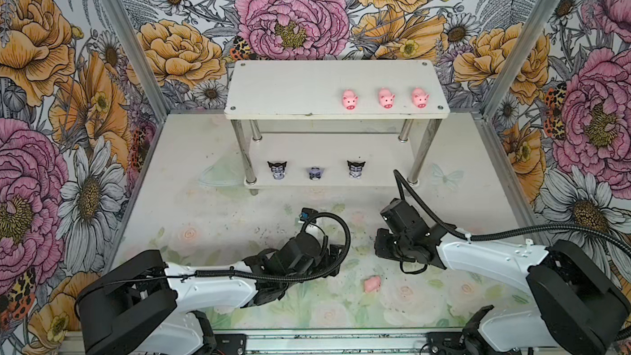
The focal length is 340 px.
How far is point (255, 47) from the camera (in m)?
1.064
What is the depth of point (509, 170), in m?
1.139
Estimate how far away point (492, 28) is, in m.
1.031
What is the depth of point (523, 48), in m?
1.054
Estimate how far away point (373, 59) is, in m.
1.107
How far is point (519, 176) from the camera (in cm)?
111.6
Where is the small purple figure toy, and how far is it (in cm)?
(314, 174), 94.0 cm
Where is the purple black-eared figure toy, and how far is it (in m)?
(278, 172), 0.942 m
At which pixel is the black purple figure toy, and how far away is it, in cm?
(355, 169), 94.2 cm
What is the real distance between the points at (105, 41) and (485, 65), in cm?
115.4
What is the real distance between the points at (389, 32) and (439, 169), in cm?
45.6
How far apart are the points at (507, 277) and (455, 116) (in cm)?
80.0
